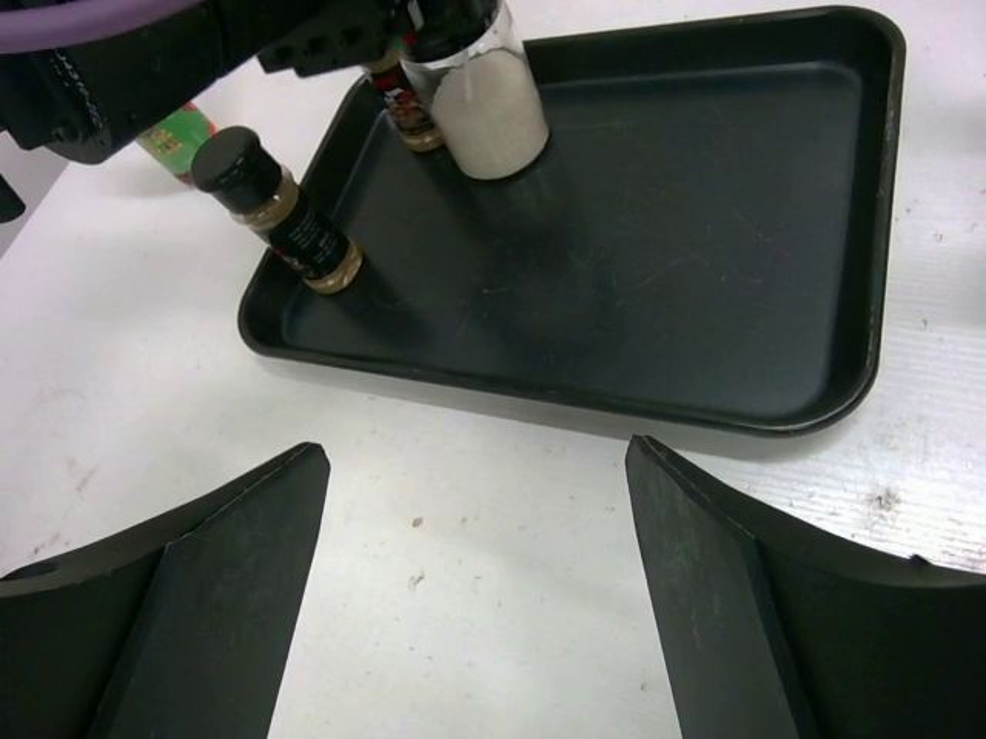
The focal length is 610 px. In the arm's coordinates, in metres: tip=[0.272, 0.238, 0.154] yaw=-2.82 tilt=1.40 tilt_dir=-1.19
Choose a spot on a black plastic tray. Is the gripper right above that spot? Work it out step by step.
Black plastic tray: pixel (683, 265)
Where the gripper would land: (598, 565)
Error right in the picture: about 0.058 m
Error up in the picture: about 0.140 m
Picture right, in the arm's axes = (cos(yaw), sin(yaw)) = (cos(-2.82), sin(-2.82)) = (-0.949, -0.316)
Picture up, in the arm's axes = (-sin(yaw), cos(yaw)) = (0.316, -0.949)
Move = error right * picture right + error up * picture up = 0.058 * (-0.949, -0.316) + 0.140 * (0.316, -0.949) = (-0.011, -0.151) m
New position = tip + move = (0.272, 0.238) + (-0.011, -0.151) = (0.261, 0.087) m
Distance to move = sqrt((-0.011)^2 + (-0.151)^2) = 0.151 m
Lined up (within 0.02 m)? 0.151 >= 0.02, so no
